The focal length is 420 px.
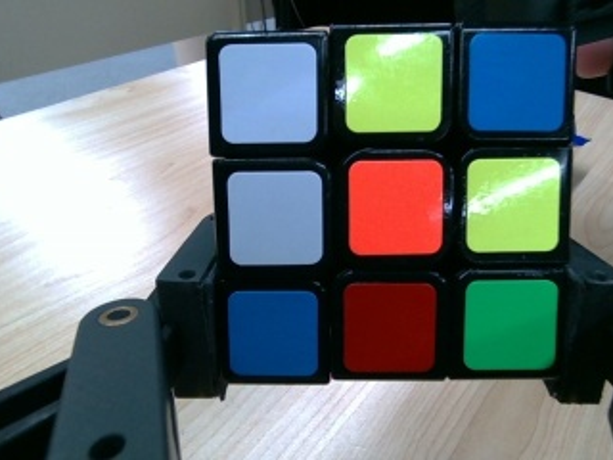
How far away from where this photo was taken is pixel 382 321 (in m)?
0.074

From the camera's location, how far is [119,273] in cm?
24.6

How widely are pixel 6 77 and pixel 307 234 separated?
1.618m

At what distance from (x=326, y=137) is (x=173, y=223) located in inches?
9.01

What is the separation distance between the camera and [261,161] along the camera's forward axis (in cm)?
7.3

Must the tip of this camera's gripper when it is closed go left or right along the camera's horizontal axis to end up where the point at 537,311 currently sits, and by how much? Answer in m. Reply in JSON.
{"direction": "right", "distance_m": 0.026}

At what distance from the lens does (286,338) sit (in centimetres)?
7.7

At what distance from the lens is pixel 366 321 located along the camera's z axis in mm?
75

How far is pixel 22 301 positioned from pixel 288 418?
0.525 ft

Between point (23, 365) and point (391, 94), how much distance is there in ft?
0.707

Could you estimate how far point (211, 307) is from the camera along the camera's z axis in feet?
0.245

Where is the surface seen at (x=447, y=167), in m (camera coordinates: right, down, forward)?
(0.024, -0.011, 0.070)

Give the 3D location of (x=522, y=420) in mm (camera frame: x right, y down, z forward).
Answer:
(94, 83, 175)

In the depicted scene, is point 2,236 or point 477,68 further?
point 2,236

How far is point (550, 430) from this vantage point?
17.2 centimetres

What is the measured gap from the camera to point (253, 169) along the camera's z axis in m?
0.073

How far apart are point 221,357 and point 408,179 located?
0.156 ft

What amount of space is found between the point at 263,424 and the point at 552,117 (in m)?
0.161

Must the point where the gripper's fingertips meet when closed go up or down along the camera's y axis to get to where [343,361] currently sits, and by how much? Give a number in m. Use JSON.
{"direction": "down", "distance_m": 0.022}

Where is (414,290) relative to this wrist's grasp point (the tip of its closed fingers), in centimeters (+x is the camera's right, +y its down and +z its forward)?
(0.4, 0.9, -3.8)

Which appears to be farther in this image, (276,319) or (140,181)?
(140,181)

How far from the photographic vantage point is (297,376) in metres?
0.078

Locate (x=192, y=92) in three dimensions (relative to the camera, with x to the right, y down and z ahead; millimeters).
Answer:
(-121, -146, 449)

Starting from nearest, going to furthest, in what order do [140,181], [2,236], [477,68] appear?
[477,68]
[2,236]
[140,181]

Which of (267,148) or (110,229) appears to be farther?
(110,229)

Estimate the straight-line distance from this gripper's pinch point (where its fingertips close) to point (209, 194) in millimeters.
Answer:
214

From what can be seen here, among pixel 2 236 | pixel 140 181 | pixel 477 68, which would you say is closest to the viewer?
pixel 477 68
